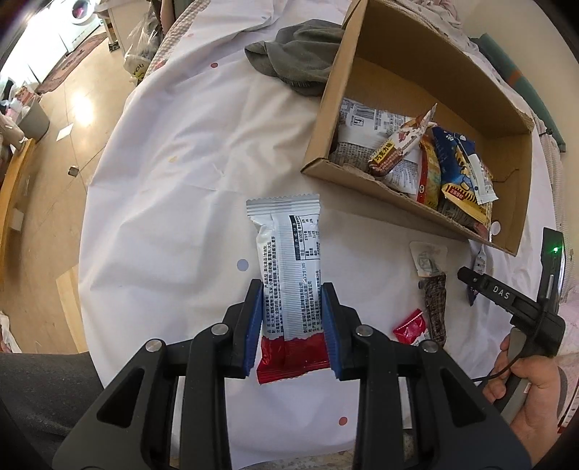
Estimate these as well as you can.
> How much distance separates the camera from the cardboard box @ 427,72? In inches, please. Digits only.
7.1
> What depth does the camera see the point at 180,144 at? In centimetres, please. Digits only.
20.4
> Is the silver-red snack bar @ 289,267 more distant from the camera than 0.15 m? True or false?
False
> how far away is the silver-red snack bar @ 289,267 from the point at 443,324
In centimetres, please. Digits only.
22.0
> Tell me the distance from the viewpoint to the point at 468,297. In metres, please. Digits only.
0.230
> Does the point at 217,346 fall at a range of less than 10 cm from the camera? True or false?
True
